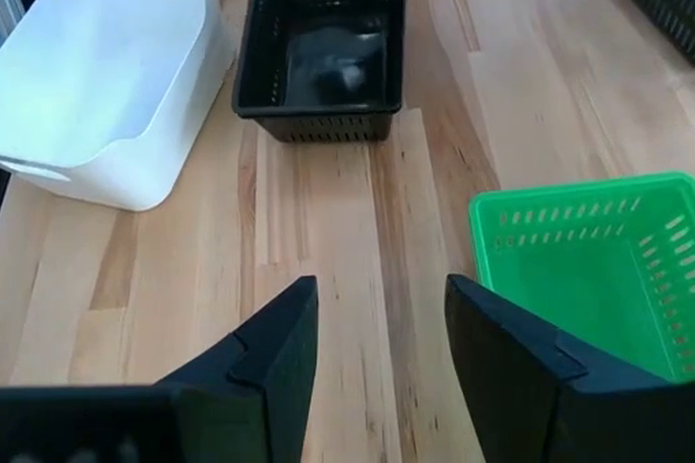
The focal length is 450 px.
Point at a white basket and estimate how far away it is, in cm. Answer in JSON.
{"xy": [82, 109], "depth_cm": 38.9}
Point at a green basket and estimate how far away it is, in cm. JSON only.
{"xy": [604, 253], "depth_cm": 27.4}
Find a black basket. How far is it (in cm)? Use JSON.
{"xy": [318, 78], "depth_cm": 37.4}
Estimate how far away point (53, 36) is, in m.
0.36
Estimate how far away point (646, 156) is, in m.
0.30
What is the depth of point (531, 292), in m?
0.27
